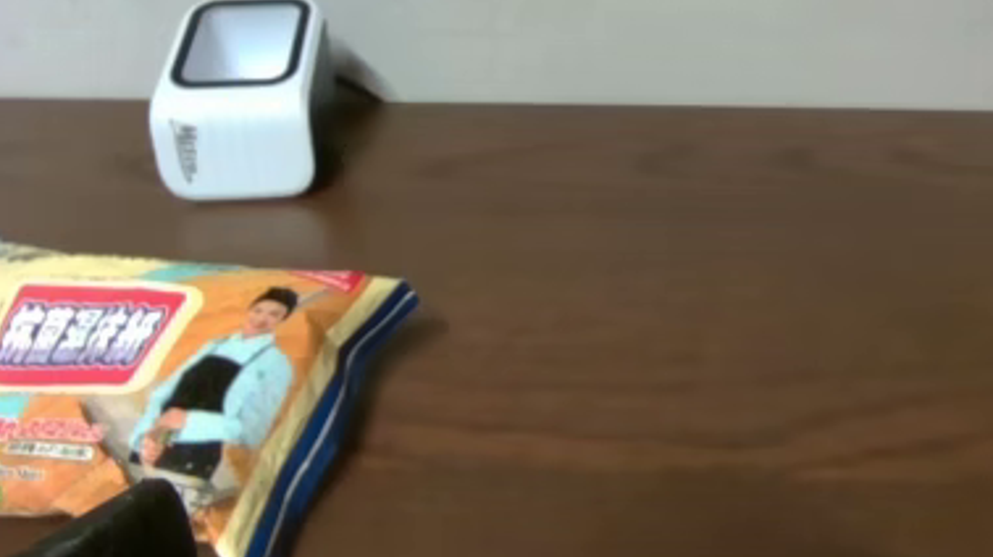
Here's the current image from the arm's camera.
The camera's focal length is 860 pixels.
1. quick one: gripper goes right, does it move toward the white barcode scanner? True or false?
False.
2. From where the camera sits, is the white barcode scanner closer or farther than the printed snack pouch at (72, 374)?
Farther.
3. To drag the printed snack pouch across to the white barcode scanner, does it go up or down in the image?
Up.
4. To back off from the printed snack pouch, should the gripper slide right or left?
Right.
